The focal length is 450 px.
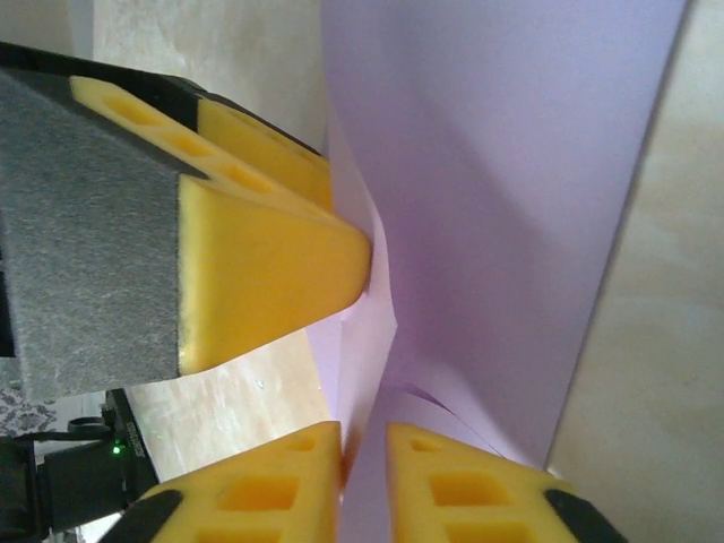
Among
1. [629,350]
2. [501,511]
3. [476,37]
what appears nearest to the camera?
[501,511]

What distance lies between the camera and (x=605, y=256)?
82 millimetres

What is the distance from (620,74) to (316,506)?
87mm

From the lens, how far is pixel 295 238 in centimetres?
7.9

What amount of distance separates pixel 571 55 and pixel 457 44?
0.030 metres

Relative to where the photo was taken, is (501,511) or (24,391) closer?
(501,511)

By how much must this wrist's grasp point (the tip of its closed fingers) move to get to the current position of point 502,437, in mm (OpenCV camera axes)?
(31, 1, 8)

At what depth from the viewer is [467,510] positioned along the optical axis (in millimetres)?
60

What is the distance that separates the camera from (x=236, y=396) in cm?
21.7

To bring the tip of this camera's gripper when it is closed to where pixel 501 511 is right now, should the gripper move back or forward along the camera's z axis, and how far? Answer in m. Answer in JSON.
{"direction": "back", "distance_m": 0.034}

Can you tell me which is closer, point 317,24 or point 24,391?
point 24,391

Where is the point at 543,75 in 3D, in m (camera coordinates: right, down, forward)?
(0.036, -0.040, 0.089)

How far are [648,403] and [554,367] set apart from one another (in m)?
0.017

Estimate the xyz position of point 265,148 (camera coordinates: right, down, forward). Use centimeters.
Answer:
(-2.7, -3.6, 12.4)

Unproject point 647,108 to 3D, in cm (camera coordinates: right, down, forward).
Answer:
(4.9, -2.9, 7.5)

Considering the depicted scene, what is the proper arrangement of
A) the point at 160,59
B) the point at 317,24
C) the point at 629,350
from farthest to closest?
the point at 160,59 → the point at 317,24 → the point at 629,350

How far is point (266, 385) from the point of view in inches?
7.54

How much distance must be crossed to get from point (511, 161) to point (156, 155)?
0.229 feet

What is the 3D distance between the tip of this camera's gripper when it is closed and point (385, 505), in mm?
54

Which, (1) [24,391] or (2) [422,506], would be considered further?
(1) [24,391]

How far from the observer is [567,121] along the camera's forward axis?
86 mm

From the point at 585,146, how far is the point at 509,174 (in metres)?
0.016

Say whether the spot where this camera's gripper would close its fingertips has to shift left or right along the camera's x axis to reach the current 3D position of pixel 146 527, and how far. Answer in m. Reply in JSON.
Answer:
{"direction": "left", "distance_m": 0.028}

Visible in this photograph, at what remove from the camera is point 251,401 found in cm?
20.3

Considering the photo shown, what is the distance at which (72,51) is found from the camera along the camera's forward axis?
18.86 inches

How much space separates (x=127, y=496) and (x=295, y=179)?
0.360 meters

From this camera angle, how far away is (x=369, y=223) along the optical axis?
0.115m
